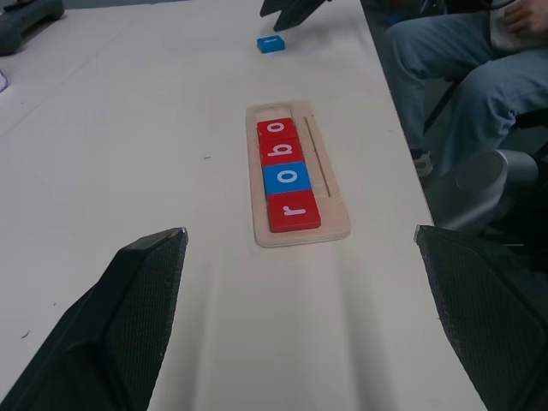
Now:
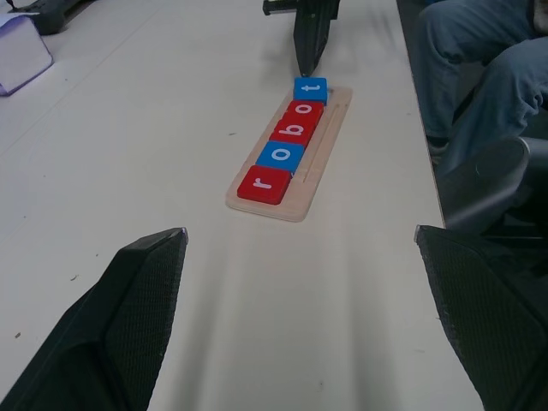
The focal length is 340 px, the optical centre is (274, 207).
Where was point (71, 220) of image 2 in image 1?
[29, 262]
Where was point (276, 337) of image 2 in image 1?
[276, 392]
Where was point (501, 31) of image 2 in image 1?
[462, 50]
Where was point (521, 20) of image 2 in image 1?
[479, 39]
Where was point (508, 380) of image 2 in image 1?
on the gripper
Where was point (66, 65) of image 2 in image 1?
[23, 87]
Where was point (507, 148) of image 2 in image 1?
[485, 161]
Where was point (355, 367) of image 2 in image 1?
out of view
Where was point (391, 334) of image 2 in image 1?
[406, 378]
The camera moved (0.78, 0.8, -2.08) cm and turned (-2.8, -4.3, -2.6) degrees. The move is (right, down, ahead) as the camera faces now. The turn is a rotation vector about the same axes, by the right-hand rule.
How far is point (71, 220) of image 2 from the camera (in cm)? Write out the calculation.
Match in image 1: (29, 262)
Lens distortion: small
With the camera's turn undone = (29, 262) rotated by (2.8, 4.3, 2.6) degrees = (65, 233)
Parallax in y = 233 − 220 = 13 px
Pixels from centre = 233 − 207 = 26 px
Depth = (focal length × move down − pixels from centre × move ahead) / parallax = (340 × 0.8 − 26 × (-2.08)) / 13 = (272 − (-54.08)) / 13 = 326.08 / 13 = 25.1 cm
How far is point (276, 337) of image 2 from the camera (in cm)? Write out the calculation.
Match in image 1: (276, 392)
Lens distortion: small
With the camera's turn undone = (276, 392) rotated by (2.8, 4.3, 2.6) degrees = (293, 372)
Parallax in y = 372 − 337 = 35 px
Pixels from centre = 372 − 207 = 165 px
Depth = (focal length × move down − pixels from centre × move ahead) / parallax = (340 × 0.8 − 165 × (-2.08)) / 35 = (272 − (-343.2)) / 35 = 615.2 / 35 = 17.6 cm
